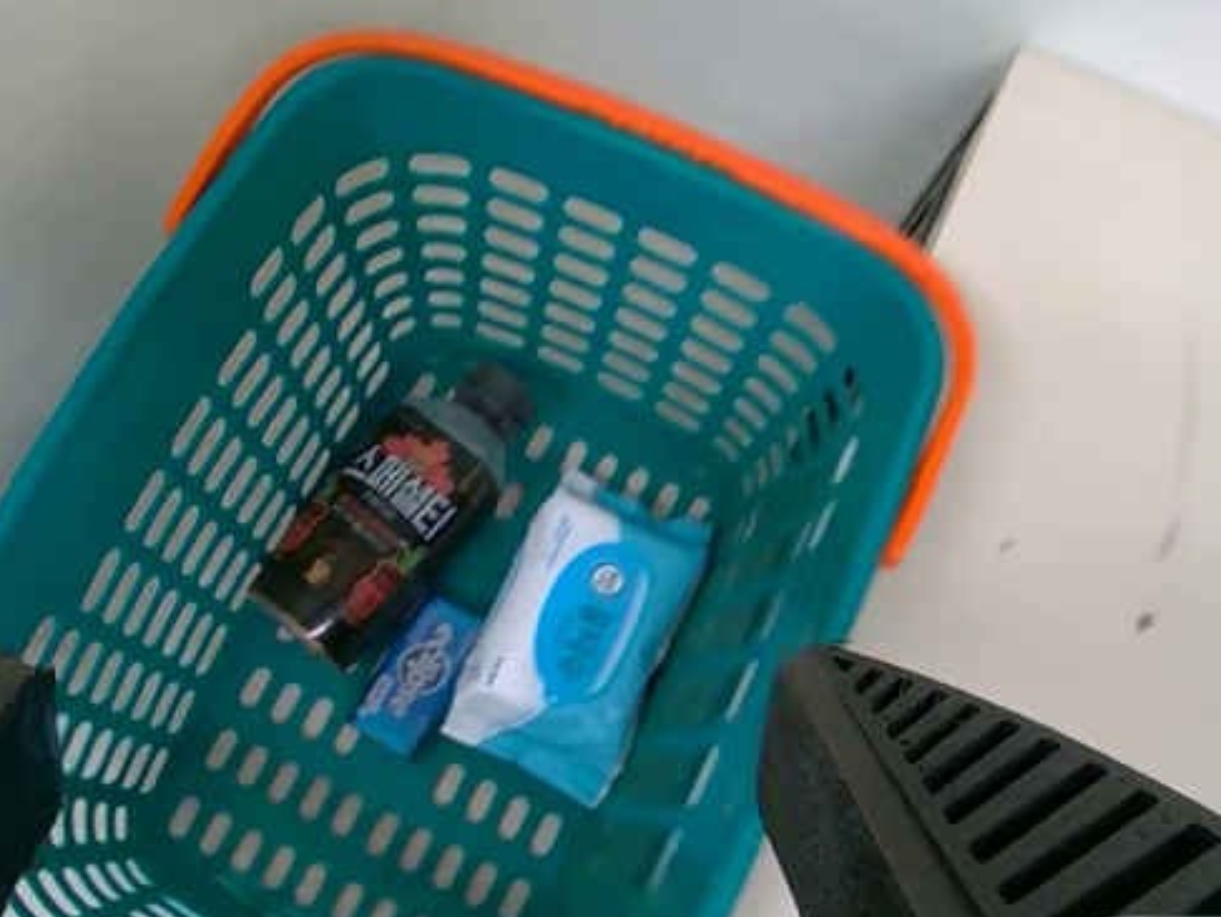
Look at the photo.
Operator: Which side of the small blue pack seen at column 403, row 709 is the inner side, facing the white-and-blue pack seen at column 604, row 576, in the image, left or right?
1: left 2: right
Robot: 2
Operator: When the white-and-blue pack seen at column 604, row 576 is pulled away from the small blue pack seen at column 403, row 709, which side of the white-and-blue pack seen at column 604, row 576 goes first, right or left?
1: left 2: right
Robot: 2
